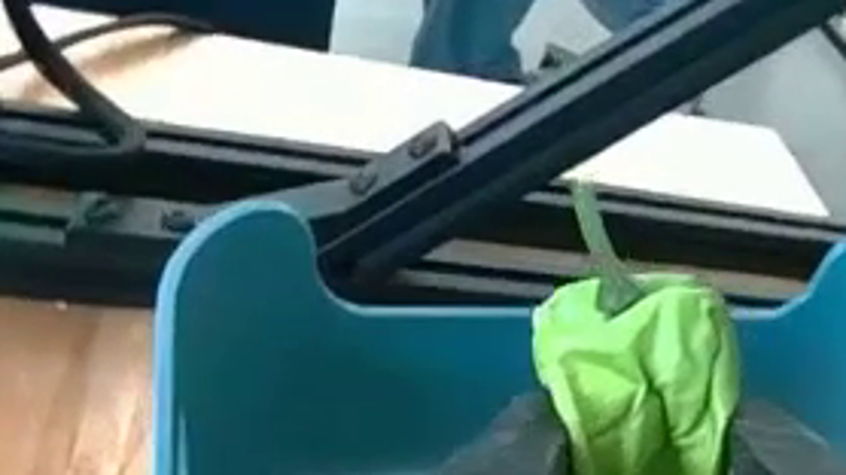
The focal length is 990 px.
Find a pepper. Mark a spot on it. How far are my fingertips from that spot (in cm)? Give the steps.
Where the fingertips would meet: at (651, 444), depth ≈ 11.0 cm
Pepper: at (637, 439), depth ≈ 9.6 cm
Forward = object depth − fingertip depth = 9.6 − 11.0 = -1.4 cm
Right of the fingertips ≈ -0.3 cm
Down from the fingertips ≈ -0.3 cm
Distance = √(forward² + right² + down²) = √((-1.4)² + (-0.3)² + (-0.3)²) = 1.5 cm
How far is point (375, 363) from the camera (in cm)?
22.5
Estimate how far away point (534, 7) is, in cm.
185.0
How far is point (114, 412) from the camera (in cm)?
25.7
